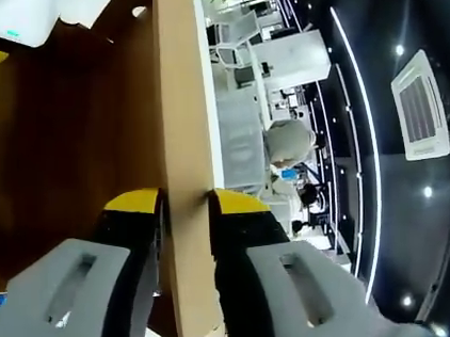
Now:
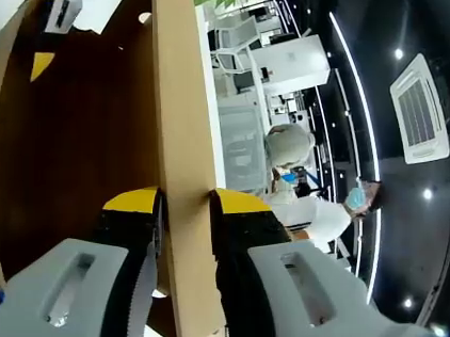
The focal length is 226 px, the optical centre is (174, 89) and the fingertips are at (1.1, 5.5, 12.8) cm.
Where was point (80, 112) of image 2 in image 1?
[70, 107]
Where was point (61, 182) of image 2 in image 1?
[52, 178]
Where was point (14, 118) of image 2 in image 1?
[1, 111]
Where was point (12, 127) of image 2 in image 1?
out of view
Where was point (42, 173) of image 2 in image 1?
[32, 168]
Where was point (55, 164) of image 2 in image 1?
[46, 159]
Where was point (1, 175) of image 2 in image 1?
out of view
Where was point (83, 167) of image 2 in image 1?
[74, 163]
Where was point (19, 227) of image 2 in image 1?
[11, 222]
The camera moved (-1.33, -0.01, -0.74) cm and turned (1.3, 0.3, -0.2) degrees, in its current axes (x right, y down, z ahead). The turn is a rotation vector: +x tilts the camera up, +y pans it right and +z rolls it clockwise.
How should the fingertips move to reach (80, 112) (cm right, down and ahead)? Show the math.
Same point in image 1: (70, 107)
Lens distortion: too large to triangulate
Depth by eye ≈ 30.2 cm
Right of the camera ≈ -13.4 cm
Down from the camera ≈ 3.3 cm
From the fingertips = (right, down, depth) − fingertips = (-13.4, 3.3, 30.2) − (1.1, 5.5, 12.8) = (-14.5, -2.2, 17.4) cm
If I closed now, would that point be between the fingertips? no
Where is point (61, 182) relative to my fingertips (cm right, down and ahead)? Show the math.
Same point in image 1: (52, 178)
Lens distortion: too large to triangulate
Depth by eye ≈ 25.3 cm
Right of the camera ≈ -14.9 cm
Down from the camera ≈ 12.4 cm
From the fingertips = (right, down, depth) − fingertips = (-14.9, 12.4, 25.3) − (1.1, 5.5, 12.8) = (-16.0, 6.9, 12.5) cm
If I closed now, would that point be between the fingertips? no
